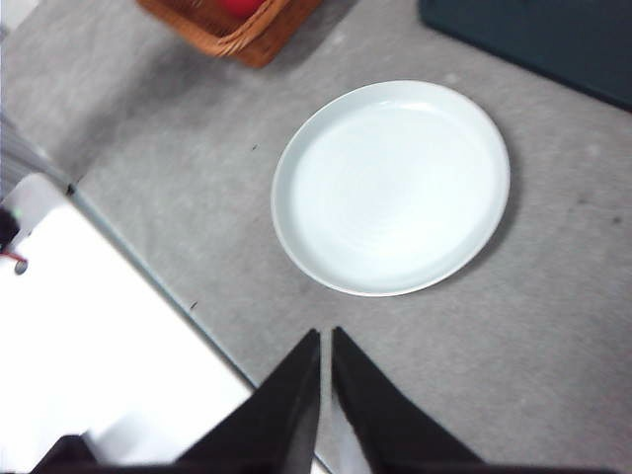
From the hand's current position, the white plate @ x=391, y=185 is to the right.
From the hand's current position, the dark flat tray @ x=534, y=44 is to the right.
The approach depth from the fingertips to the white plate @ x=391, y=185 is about 246 mm.
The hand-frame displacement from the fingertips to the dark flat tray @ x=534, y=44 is 168 mm right, 85 mm up and 285 mm forward.
